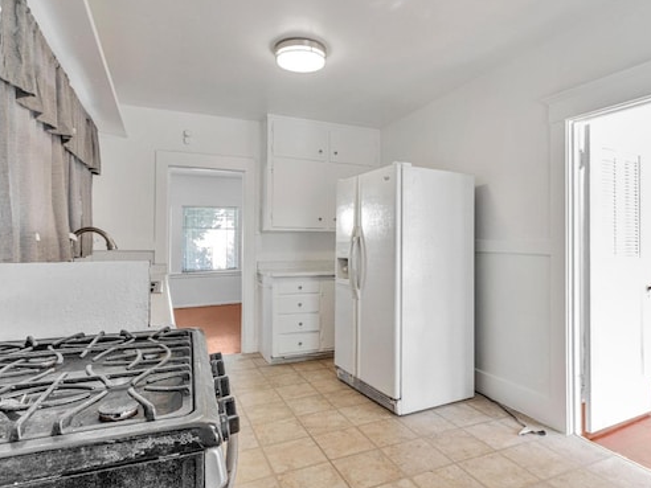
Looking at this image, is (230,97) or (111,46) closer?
(111,46)

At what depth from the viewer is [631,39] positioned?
1.99 metres

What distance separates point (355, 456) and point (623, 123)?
263 cm

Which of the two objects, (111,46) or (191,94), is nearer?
(111,46)

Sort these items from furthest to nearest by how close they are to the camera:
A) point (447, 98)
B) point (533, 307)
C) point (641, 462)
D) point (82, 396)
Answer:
point (447, 98), point (533, 307), point (641, 462), point (82, 396)

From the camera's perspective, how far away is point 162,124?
394 centimetres

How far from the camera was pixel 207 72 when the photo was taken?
3.06 meters

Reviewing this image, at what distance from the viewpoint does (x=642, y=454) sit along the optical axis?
2115 millimetres

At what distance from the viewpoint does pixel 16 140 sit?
179cm

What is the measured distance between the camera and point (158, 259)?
379cm

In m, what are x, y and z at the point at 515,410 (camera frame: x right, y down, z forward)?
(1.30, 1.14, 2.65)

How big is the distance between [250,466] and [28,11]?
2.30m

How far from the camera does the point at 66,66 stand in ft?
8.62

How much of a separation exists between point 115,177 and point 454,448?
141 inches

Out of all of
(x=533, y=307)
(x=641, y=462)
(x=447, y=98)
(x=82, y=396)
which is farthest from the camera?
(x=447, y=98)

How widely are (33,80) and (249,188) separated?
8.07ft

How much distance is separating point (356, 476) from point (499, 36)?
2.63 metres

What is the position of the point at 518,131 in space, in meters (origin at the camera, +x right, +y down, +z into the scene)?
(1.31, -0.76, 2.68)

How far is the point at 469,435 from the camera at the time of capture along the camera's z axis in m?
2.34

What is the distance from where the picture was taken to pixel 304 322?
155 inches

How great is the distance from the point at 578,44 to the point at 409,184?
1.24 metres

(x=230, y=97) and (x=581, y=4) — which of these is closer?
(x=581, y=4)

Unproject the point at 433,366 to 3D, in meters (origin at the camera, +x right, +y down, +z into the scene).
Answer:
(0.76, 0.86, 2.75)
